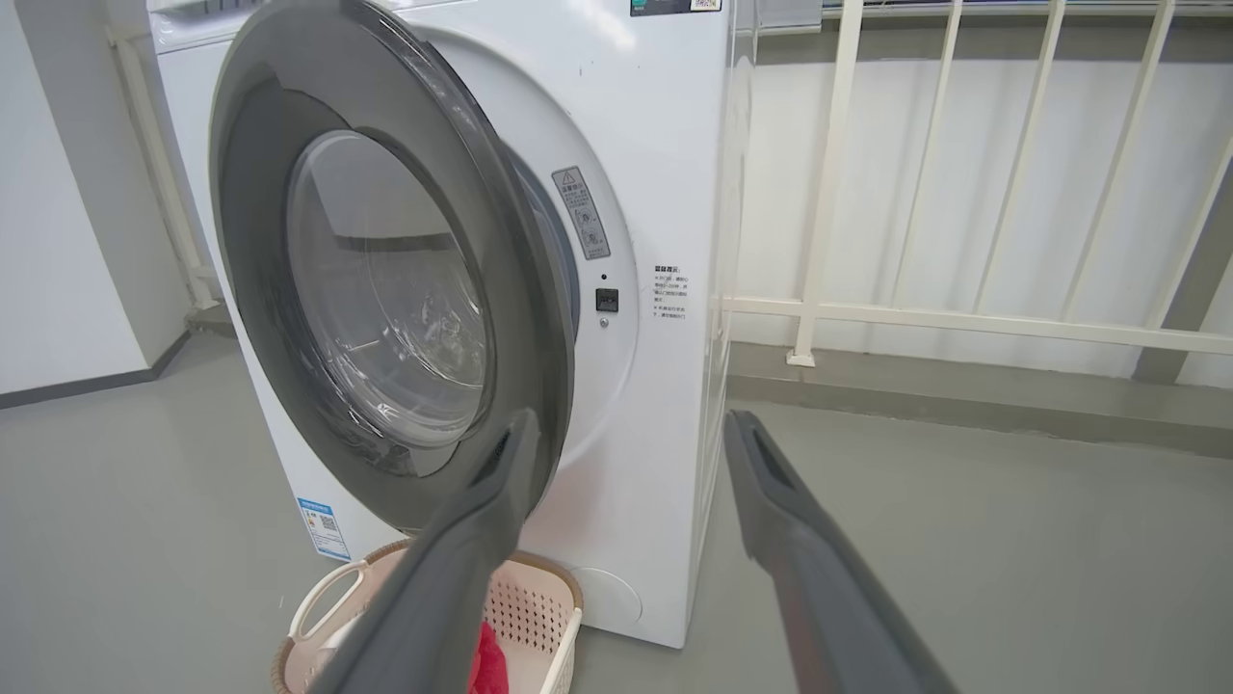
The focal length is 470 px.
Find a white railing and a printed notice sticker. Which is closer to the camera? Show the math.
White railing: pixel (1144, 335), depth ~ 102.0 cm
Printed notice sticker: pixel (669, 297), depth ~ 40.5 cm
Depths: 40.5 < 102.0
Answer: printed notice sticker
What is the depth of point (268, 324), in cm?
52.6
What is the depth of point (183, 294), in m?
1.602
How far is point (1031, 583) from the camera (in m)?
0.638
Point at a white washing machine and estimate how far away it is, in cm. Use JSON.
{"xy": [464, 157], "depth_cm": 28.3}
